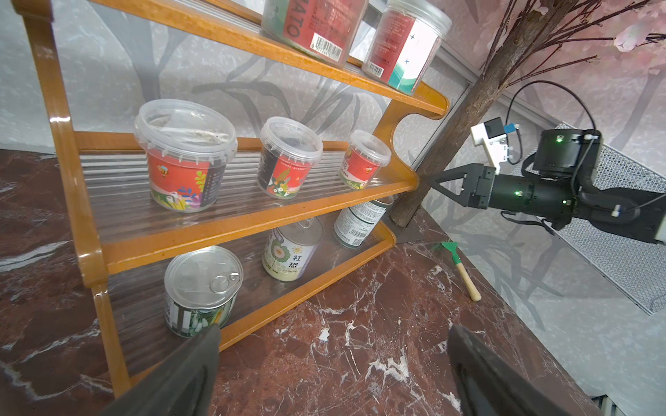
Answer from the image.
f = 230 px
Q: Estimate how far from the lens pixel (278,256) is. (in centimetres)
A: 33.3
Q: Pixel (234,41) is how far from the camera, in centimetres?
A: 13.3
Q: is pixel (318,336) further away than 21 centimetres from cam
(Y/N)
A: Y
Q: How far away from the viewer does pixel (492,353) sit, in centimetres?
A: 7.7
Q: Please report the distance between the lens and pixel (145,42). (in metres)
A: 0.354
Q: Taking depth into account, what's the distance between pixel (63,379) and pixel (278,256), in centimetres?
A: 22.1
